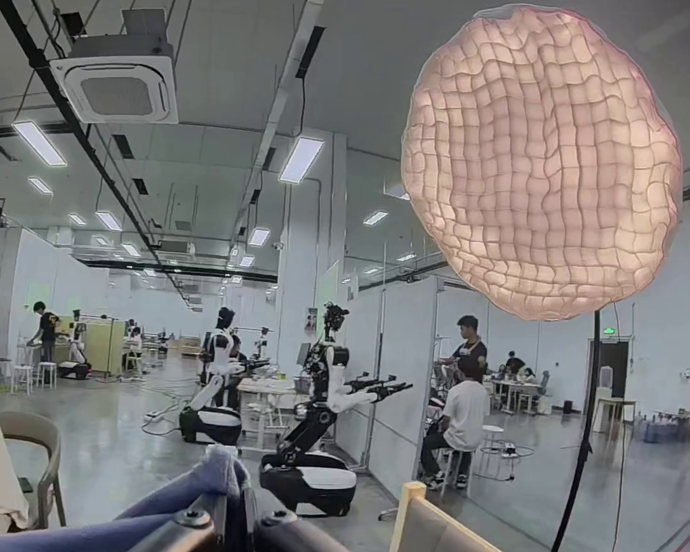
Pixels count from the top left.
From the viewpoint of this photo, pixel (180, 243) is 7.09 m away.
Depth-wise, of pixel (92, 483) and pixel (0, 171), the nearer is pixel (92, 483).
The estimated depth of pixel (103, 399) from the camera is 4.50 m.
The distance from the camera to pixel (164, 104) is 2.80 m.
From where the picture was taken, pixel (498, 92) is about 0.85 m away.
